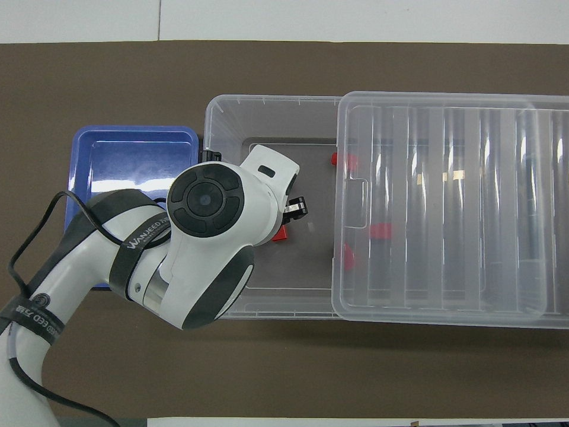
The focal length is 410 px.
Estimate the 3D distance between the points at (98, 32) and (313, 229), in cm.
65.9
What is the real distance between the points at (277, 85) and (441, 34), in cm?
38.5
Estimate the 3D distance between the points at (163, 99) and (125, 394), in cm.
61.7
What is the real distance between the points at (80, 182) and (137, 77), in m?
0.255
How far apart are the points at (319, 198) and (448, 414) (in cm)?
50.7
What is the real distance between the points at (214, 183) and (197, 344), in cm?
58.1
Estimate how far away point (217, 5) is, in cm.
91.4
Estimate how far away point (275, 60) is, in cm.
89.3
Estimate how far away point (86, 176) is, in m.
0.855
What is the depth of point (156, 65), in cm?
89.0
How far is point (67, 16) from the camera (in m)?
0.916
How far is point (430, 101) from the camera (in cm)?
70.0
